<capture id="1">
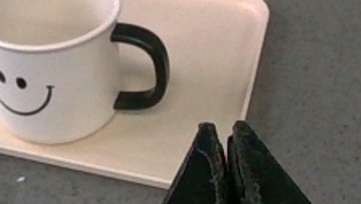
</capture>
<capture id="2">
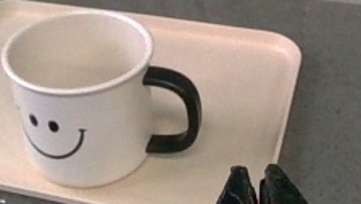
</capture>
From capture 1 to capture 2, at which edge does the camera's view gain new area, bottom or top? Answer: top
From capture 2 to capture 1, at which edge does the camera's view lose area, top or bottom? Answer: top
